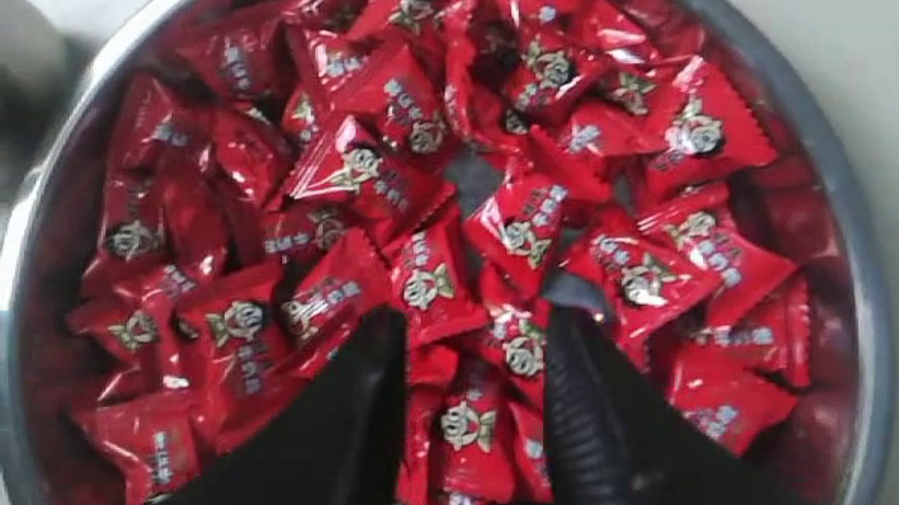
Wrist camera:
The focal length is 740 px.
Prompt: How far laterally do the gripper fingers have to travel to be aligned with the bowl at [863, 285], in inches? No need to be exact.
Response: 4 in right

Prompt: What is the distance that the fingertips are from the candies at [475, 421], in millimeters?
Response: 90 mm

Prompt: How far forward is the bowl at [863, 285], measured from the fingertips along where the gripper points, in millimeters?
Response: 56 mm

